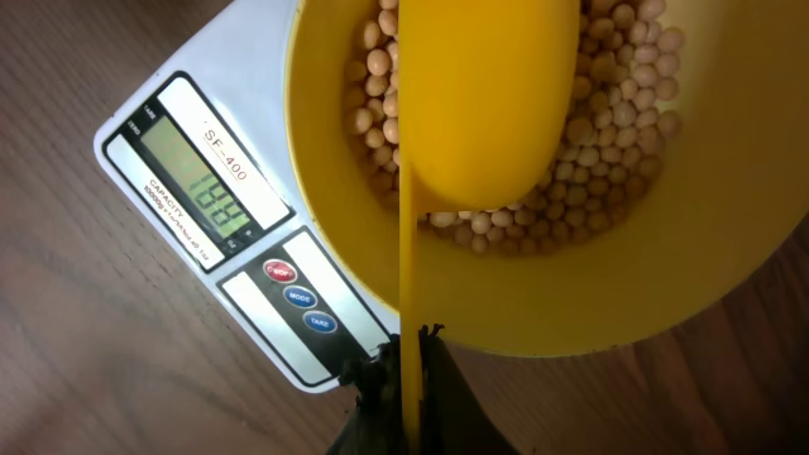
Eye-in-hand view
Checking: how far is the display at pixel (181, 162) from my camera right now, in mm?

Maybe 164 mm.

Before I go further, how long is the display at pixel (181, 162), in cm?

Probably 5.1 cm.

